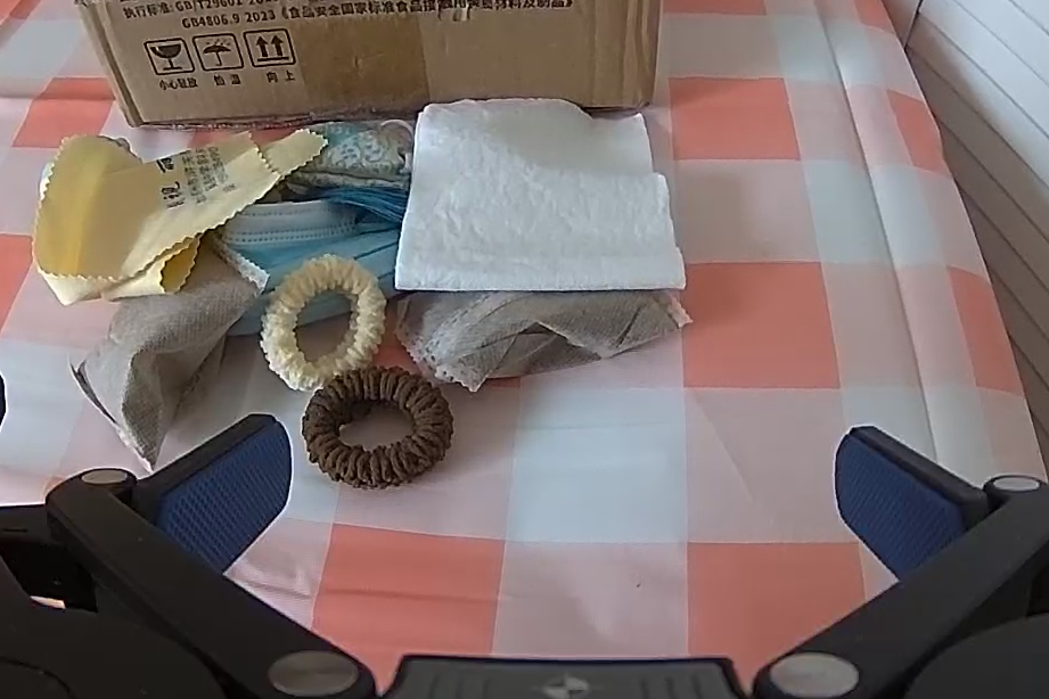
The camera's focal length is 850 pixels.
Q1. Before grasping, the arm should get the brown scrunchie near (344, 399) into the image centre. Should the camera yaw left or right?
A) right
B) left
A1. B

Q2. To shove the brown scrunchie near (344, 399) toward the middle of the image, which side of it do you press on, right or left?
A) left
B) right
A2. A

